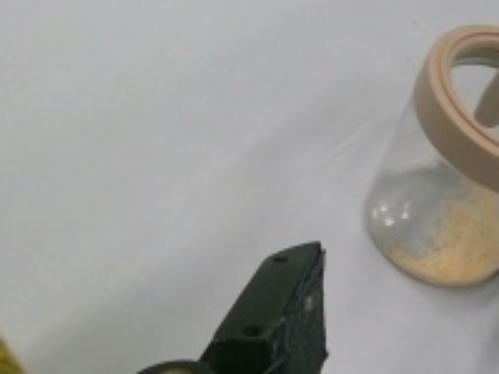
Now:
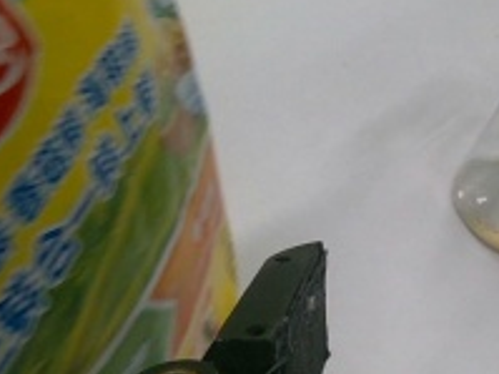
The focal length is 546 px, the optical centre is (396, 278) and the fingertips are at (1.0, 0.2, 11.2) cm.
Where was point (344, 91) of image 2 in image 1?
[233, 102]
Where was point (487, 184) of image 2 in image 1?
[406, 200]
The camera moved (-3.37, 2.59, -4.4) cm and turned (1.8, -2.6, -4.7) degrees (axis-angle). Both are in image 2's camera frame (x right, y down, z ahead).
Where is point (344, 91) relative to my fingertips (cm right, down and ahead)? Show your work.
In image 1: (233, 102)
Lens distortion: small
Without the rotation = (233, 102) rotated by (-1.8, 2.6, 4.7) degrees = (275, 111)
Shift in x = 275 - 344 = -69 px
Pixels from centre = 275 - 396 = -121 px
Depth = (focal length * move right - pixels from centre * move ahead) / shift = (546 * (-3.37) - (-121) * (-4.4)) / (-69) = (-1840.02 - 532.4) / (-69) = -2372.42 / (-69) = 34.4 cm
Right of the camera = (x - centre x) * depth / focal length = (344 - 396) * 34.4 / 546 = -3.3 cm
Down from the camera = (y - centre y) * depth / focal length = (91 - 278) * 34.4 / 546 = -11.8 cm
From the fingertips = (right, down, depth) - fingertips = (-3.3, -11.8, 34.4) - (1.0, 0.2, 11.2) = (-4.3, -12.0, 23.2) cm
Between the fingers? no
